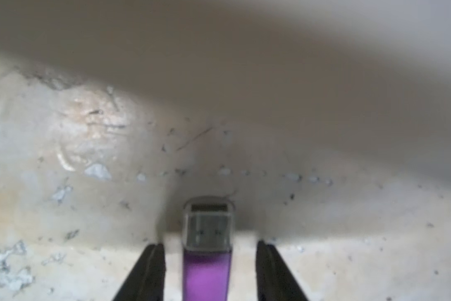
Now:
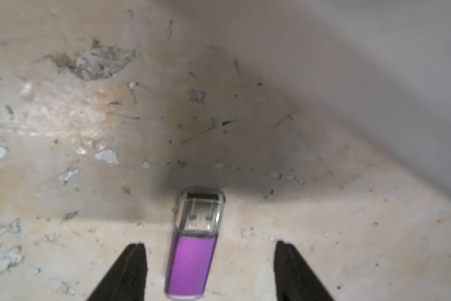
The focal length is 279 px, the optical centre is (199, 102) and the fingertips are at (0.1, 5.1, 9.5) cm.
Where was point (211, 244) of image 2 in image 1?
[226, 258]
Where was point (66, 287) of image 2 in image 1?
out of view
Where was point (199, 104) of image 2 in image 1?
[189, 103]
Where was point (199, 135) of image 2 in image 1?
[195, 139]
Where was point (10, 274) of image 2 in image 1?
[24, 294]
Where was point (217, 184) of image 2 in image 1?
[225, 192]
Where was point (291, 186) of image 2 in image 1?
[315, 188]
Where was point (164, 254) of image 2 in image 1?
[177, 269]
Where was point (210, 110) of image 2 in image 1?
[203, 110]
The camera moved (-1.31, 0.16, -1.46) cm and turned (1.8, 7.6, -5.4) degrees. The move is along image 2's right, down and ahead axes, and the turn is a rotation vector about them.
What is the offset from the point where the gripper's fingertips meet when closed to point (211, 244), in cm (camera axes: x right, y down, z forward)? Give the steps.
Match in image 1: (226, 258)
Lens distortion: small
Corrected for the turn = (226, 258) rotated by (-1.8, -7.6, 5.4) degrees = (174, 270)
Disparity in x = 174 - 211 = -37 px
Pixels from centre = 174 - 199 = -25 px
Depth = (focal length · move right - pixels from centre · move ahead) / disparity = (279 · (-1.31) - (-25) · (-1.46)) / (-37) = (-365.49 - 36.5) / (-37) = -401.99 / (-37) = 10.9 cm
Right of the camera ≈ 0.5 cm
Down from the camera ≈ 5.2 cm
From the fingertips = (right, down, depth) - fingertips = (0.5, 5.2, 10.9) - (0.1, 5.1, 9.5) = (0.4, 0.1, 1.4) cm
If I closed now, would that point be between the fingertips? maybe
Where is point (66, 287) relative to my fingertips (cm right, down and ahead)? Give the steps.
Match in image 1: out of view, so can't triangulate
Depth ≈ 11.7 cm
Right of the camera ≈ -5.6 cm
Down from the camera ≈ 7.3 cm
From the fingertips = (right, down, depth) - fingertips = (-5.6, 7.3, 11.7) - (0.1, 5.1, 9.5) = (-5.7, 2.2, 2.2) cm
If I closed now, would that point be between the fingertips? no
